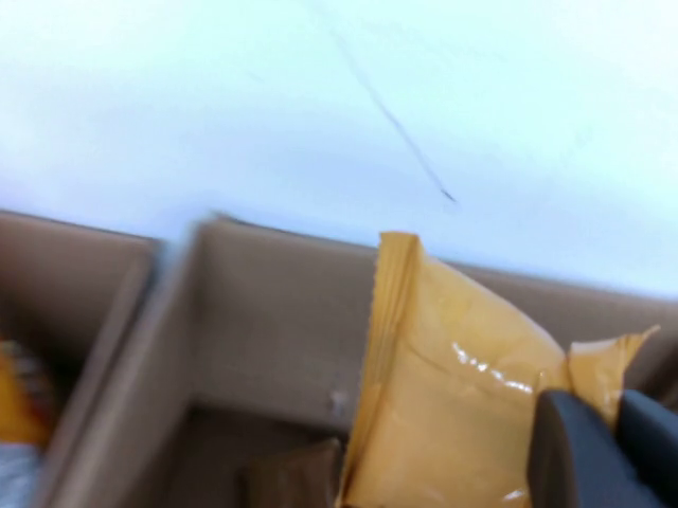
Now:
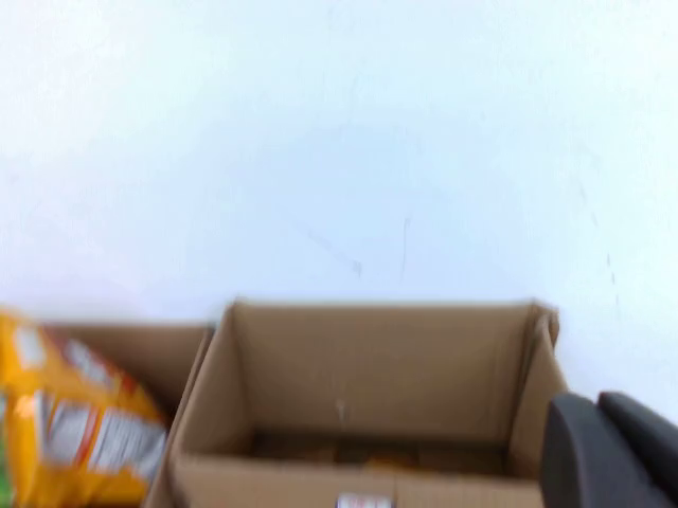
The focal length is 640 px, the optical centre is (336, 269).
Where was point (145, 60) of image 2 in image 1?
out of view
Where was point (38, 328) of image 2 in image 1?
out of view
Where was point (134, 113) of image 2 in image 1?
out of view
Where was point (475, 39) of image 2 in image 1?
out of view
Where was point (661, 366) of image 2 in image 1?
out of view
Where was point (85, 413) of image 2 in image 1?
out of view
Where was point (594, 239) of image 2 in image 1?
out of view
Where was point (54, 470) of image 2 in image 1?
out of view
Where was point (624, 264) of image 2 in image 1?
out of view
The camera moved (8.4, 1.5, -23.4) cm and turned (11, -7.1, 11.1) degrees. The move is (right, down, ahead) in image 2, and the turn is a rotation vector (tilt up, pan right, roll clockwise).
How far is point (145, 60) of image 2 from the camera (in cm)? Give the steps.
Same point in image 1: out of view, so can't triangulate
Estimated depth ≈ 46.6 cm
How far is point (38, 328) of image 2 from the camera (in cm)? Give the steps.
Same point in image 1: out of view, so can't triangulate
Estimated depth ≈ 50.9 cm
